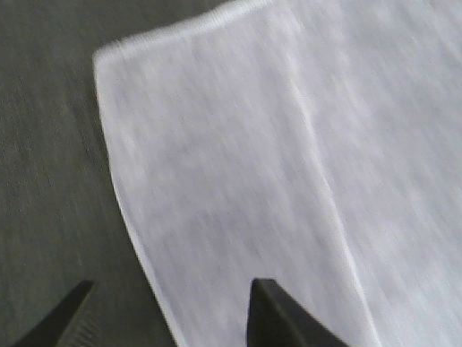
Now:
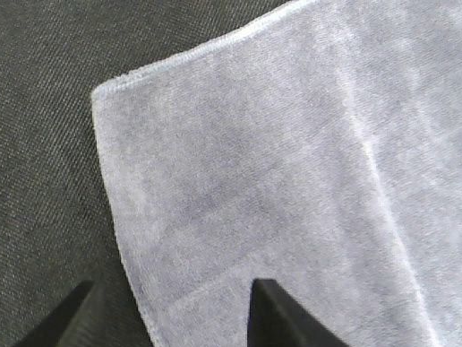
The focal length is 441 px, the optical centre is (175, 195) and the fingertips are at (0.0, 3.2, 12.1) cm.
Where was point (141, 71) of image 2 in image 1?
[132, 40]
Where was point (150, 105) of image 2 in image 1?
[140, 71]
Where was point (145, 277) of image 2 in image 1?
[135, 210]
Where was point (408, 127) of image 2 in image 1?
[339, 101]
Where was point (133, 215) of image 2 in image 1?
[126, 159]
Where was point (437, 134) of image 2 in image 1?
[362, 107]
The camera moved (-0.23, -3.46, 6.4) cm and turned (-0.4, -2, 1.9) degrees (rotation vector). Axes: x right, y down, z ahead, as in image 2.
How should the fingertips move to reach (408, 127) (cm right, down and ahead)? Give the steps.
In image 1: (339, 101)
Lens distortion: small
Corrected for the turn = (339, 101) rotated by (0.4, 2, -1.9) degrees = (354, 91)
Parallax in x = 354 − 408 = -54 px
Pixels from centre = 354 − 175 = 179 px
Depth = (focal length × move right − pixels from centre × move ahead) / parallax = (441 × (-0.23) − 179 × 6.4) / (-54) = (-101.43 − 1145.6) / (-54) = -1247.03 / (-54) = 23.1 cm
Right of the camera = (x − centre x) × depth / focal length = (408 − 175) × 23.1 / 441 = 12.2 cm
Down from the camera = (y − centre y) × depth / focal length = (127 − 195) × 23.1 / 441 = -3.6 cm
Offset = (right, down, depth) − fingertips = (12.2, -3.6, 23.1) − (0.0, 3.2, 12.1) = (12.2, -6.8, 11.0) cm
Would closing now pinch that exact spot? no
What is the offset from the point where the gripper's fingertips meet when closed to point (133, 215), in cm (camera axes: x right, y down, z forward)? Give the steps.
In image 1: (126, 159)
Lens distortion: small
Corrected for the turn = (126, 159) rotated by (0.4, 2, -1.9) degrees = (140, 157)
Parallax in y = 157 − 215 = -58 px
Pixels from centre = 157 − 195 = -38 px
Depth = (focal length × move down − pixels from centre × move ahead) / parallax = (441 × (-3.46) − (-38) × 6.4) / (-58) = (-1525.86 − (-243.2)) / (-58) = -1282.66 / (-58) = 22.1 cm
Right of the camera = (x − centre x) × depth / focal length = (133 − 175) × 22.1 / 441 = -2.1 cm
Down from the camera = (y − centre y) × depth / focal length = (215 − 195) × 22.1 / 441 = 1.0 cm
Offset = (right, down, depth) − fingertips = (-2.1, 1.0, 22.1) − (0.0, 3.2, 12.1) = (-2.1, -2.2, 10.0) cm
Would closing now pinch that exact spot? no
